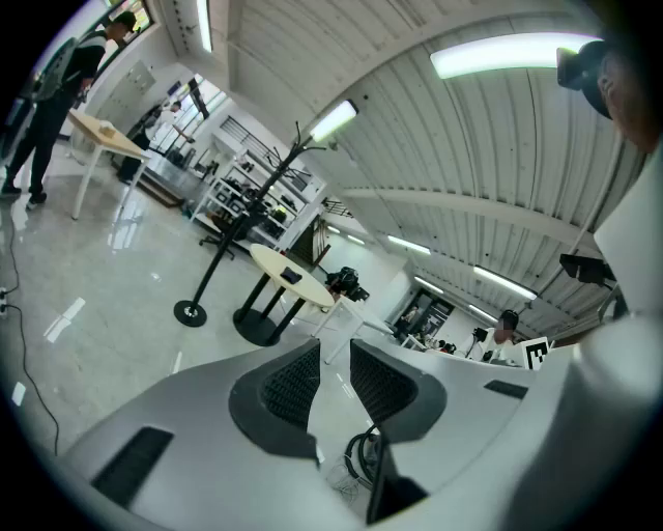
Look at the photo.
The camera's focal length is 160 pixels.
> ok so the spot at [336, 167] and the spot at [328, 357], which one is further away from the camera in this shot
spot at [336, 167]
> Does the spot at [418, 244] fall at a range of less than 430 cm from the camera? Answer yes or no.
yes
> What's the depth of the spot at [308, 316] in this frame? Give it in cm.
273
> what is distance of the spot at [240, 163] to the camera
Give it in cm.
254
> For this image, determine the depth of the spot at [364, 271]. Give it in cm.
584
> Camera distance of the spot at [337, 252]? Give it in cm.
649
